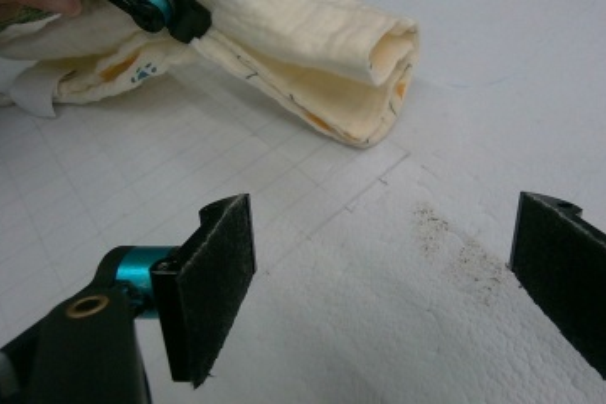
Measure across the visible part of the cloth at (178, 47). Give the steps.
Physical span ≈ 22.0 cm
Edges: (40, 27), (409, 81)
Apparent span = √((409 - 40)² + (81 - 27)²) = 373 px
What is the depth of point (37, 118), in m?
0.243
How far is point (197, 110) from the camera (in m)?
0.232
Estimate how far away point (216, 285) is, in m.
0.079
